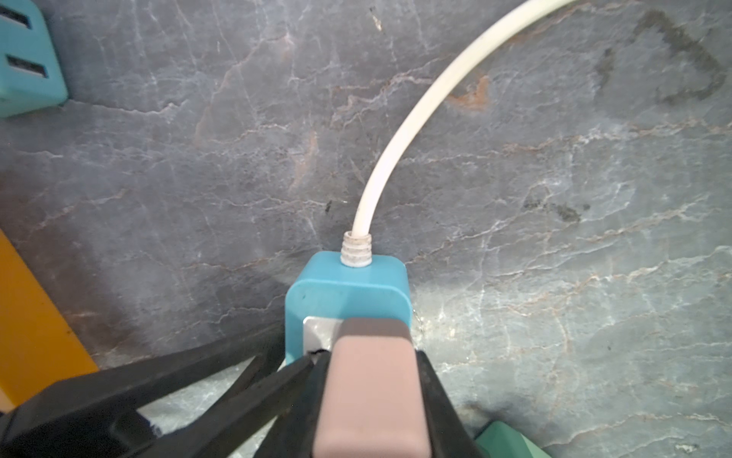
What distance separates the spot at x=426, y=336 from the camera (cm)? 13.1
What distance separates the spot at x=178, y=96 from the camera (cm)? 11.7
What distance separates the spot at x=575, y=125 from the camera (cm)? 10.9
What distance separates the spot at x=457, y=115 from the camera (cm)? 11.1
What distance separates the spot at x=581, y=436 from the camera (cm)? 13.7
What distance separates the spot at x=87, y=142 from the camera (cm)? 12.3
